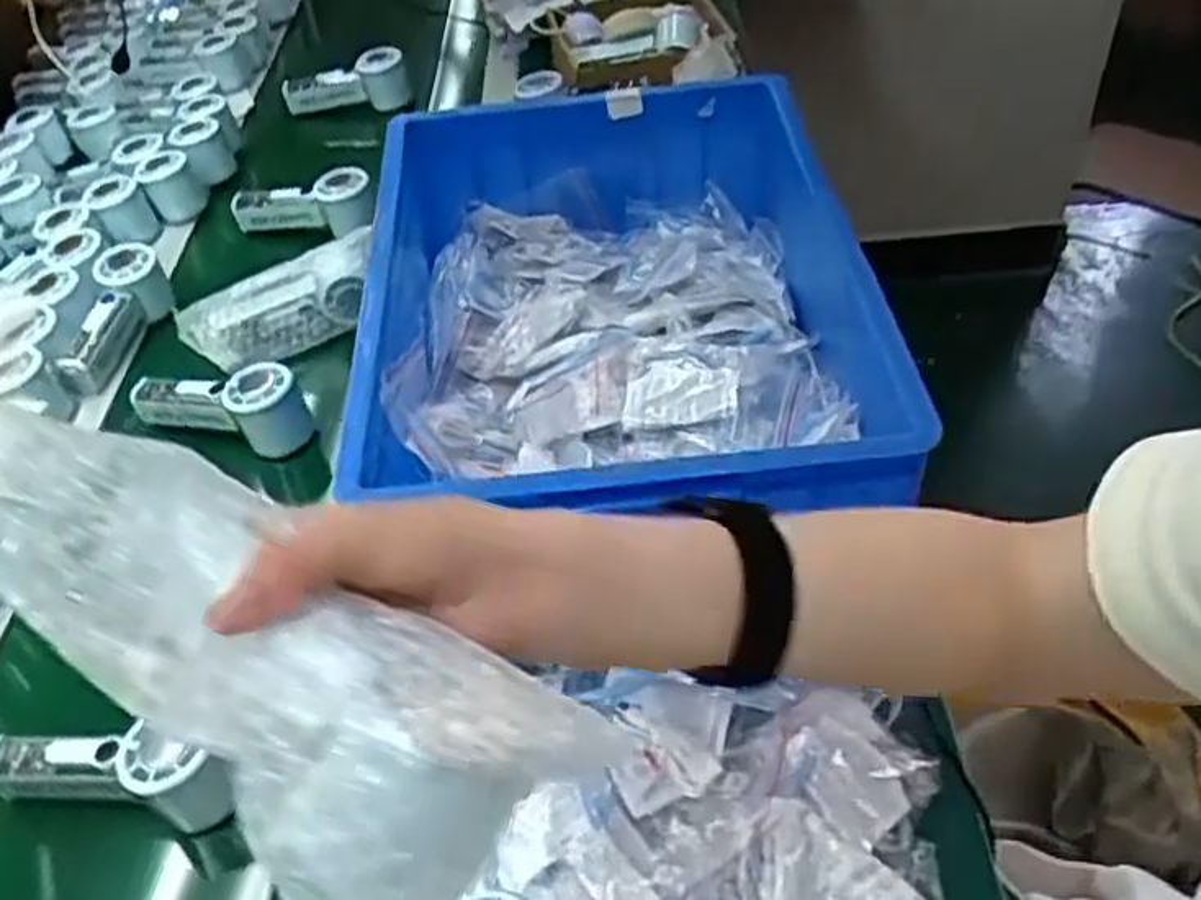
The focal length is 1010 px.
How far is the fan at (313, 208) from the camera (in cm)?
106.7
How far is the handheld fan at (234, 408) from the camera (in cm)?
84.6
